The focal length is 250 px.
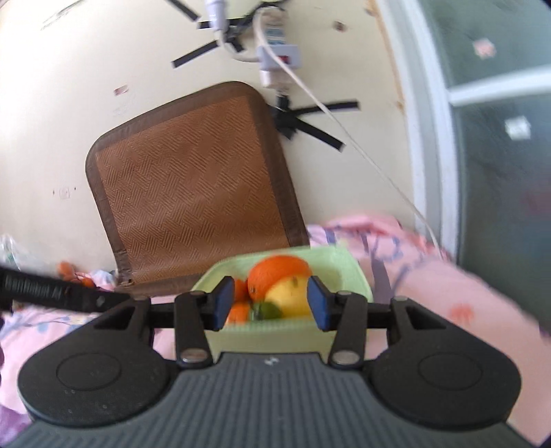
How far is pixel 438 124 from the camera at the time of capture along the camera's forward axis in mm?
361

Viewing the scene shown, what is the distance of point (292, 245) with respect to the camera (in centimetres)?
45.8

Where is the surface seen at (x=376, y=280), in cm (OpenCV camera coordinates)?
(13.5, 7.4, 29.7)

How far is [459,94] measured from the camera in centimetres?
28.4

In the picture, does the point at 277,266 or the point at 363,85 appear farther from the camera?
the point at 363,85

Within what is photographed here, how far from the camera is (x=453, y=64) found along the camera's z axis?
27.2 cm

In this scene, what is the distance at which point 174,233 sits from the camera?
0.46 meters

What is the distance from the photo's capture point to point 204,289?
0.28 m

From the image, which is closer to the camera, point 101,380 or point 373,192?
point 101,380

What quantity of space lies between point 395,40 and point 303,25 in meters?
0.19

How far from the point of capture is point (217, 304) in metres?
0.10

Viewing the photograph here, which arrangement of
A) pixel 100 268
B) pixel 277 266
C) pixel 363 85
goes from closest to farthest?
pixel 277 266
pixel 363 85
pixel 100 268

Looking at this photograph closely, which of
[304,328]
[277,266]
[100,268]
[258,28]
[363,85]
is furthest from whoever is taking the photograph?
[100,268]

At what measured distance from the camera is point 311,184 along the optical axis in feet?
1.54

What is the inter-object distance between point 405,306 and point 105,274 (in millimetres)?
554

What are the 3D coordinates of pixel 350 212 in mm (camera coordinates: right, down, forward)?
(160, -16, 484)

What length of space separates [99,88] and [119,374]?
58.7 centimetres

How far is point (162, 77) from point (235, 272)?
39.3cm

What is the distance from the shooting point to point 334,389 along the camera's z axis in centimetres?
4.5

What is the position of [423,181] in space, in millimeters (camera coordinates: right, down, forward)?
(304, -78, 435)

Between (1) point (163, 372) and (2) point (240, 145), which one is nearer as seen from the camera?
(1) point (163, 372)

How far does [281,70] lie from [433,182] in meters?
0.35

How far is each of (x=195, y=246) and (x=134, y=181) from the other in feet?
0.57
